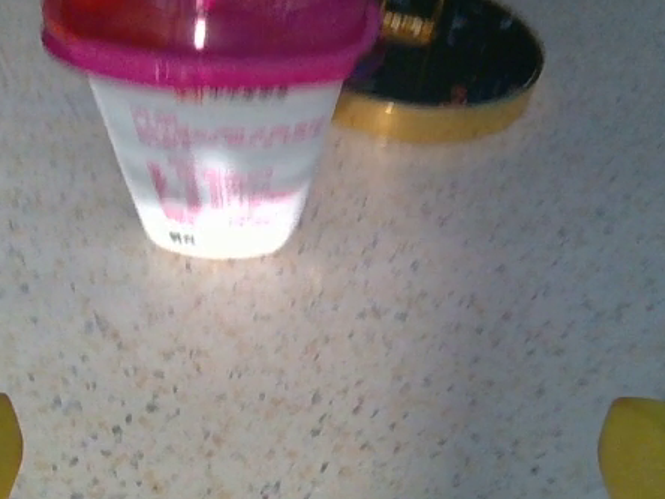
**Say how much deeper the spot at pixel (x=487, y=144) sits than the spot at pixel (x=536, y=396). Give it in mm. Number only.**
87

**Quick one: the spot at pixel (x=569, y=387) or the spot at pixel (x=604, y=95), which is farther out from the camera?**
spot at pixel (x=604, y=95)

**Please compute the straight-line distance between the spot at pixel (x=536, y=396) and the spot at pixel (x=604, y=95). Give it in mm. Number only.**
209

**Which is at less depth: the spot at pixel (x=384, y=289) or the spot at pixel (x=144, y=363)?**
spot at pixel (x=144, y=363)

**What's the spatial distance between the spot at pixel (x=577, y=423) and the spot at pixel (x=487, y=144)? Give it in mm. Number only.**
145

